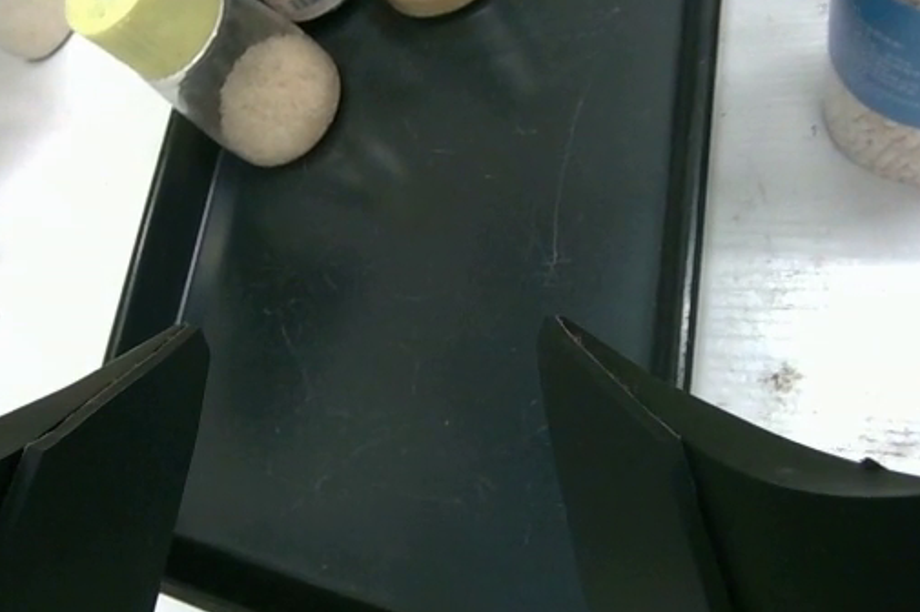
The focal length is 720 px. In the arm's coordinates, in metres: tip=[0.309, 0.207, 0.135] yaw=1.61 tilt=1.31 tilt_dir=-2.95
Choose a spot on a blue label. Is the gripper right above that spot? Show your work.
Blue label: pixel (904, 57)
Where the gripper would land: (546, 415)
Gap right in the picture ≈ 0.111 m
Gap up in the picture ≈ 0.057 m
Picture right, in the arm's axes = (cos(yaw), sin(yaw)) = (cos(1.61), sin(1.61)) = (-0.039, 0.999)
Picture up, in the arm's axes = (-sin(yaw), cos(yaw)) = (-0.999, -0.039)
Move = gap right × picture right + gap up × picture up = 0.111 × (-0.039, 0.999) + 0.057 × (-0.999, -0.039) = (-0.061, 0.109) m
Goal = tip + move = (0.309, 0.207) + (-0.061, 0.109) = (0.248, 0.316) m
Distance to move = √((-0.061)² + 0.109²) = 0.125 m
Lined up (within 0.02 m)? 0.125 ≥ 0.02, so no
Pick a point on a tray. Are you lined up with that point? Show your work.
Tray: pixel (503, 179)
Where the gripper would land: (546, 415)
Gap right in the picture ≈ -0.007 m
Gap up in the picture ≈ 0.089 m
Picture right, in the arm's axes = (cos(yaw), sin(yaw)) = (cos(1.61), sin(1.61)) = (-0.039, 0.999)
Picture up, in the arm's axes = (-sin(yaw), cos(yaw)) = (-0.999, -0.039)
Move = gap right × picture right + gap up × picture up = -0.007 × (-0.039, 0.999) + 0.089 × (-0.999, -0.039) = (-0.089, -0.010) m
Goal = tip + move = (0.309, 0.207) + (-0.089, -0.010) = (0.220, 0.197) m
Distance to move = √((-0.089)² + (-0.010)²) = 0.090 m
Lined up (within 0.02 m)? 0.090 ≥ 0.02, so no
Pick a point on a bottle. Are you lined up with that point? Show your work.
Bottle: pixel (228, 61)
Where the gripper would land: (546, 415)
Gap right in the picture ≈ -0.090 m
Gap up in the picture ≈ 0.134 m
Picture right, in the arm's axes = (cos(yaw), sin(yaw)) = (cos(1.61), sin(1.61)) = (-0.039, 0.999)
Picture up, in the arm's axes = (-sin(yaw), cos(yaw)) = (-0.999, -0.039)
Move = gap right × picture right + gap up × picture up = -0.090 × (-0.039, 0.999) + 0.134 × (-0.999, -0.039) = (-0.130, -0.095) m
Goal = tip + move = (0.309, 0.207) + (-0.130, -0.095) = (0.179, 0.112) m
Distance to move = √((-0.130)² + (-0.095)²) = 0.161 m
Lined up (within 0.02 m)? 0.161 ≥ 0.02, so no
